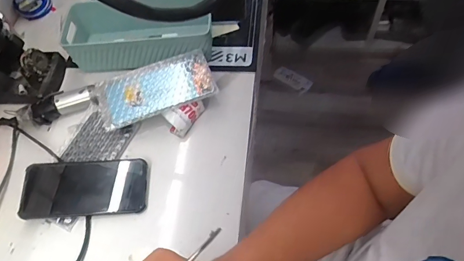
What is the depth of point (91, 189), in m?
0.494
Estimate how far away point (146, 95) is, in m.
0.550
